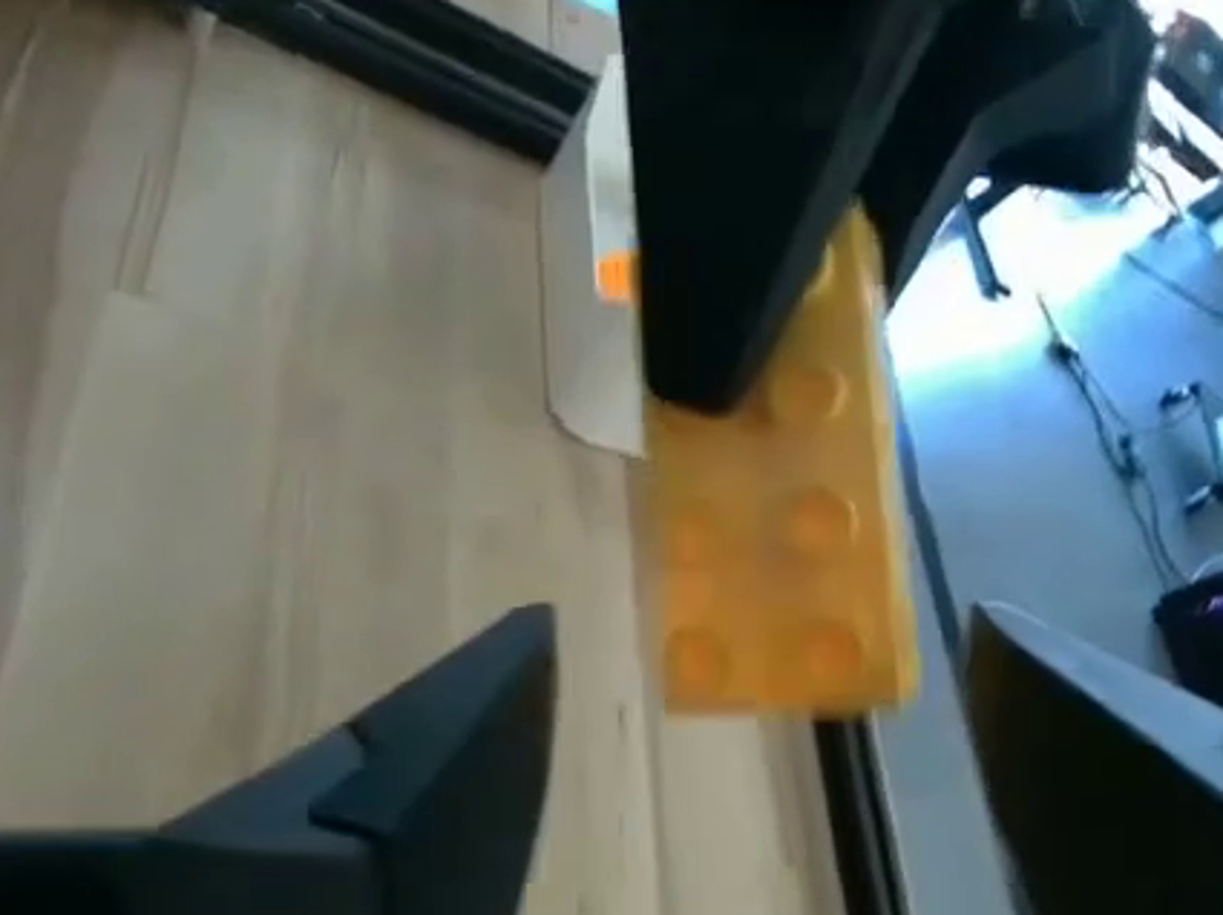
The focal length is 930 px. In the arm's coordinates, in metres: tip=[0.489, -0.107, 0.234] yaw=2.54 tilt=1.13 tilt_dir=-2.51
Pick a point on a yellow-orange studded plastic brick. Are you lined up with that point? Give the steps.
Yellow-orange studded plastic brick: at (775, 597)
Going straight down, the gripper lands at: (771, 641)
Offset right in the image ≈ -0.004 m
Offset up in the image ≈ 0.002 m
Image right, in the arm's axes = (cos(yaw), sin(yaw)) = (cos(2.54), sin(2.54)) = (-0.824, 0.566)
Image up, in the arm's axes = (-sin(yaw), cos(yaw)) = (-0.566, -0.824)
Move = offset right * image right + offset up * image up = -0.004 * (-0.824, 0.566) + 0.002 * (-0.566, -0.824) = (0.002, -0.004) m
Goal = tip + move = (0.489, -0.107) + (0.002, -0.004) = (0.491, -0.111) m
Length of the move = sqrt(0.002^2 + (-0.004)^2) = 0.004 m
Lined up (within 0.02 m)? 0.004 < 0.02, so yes
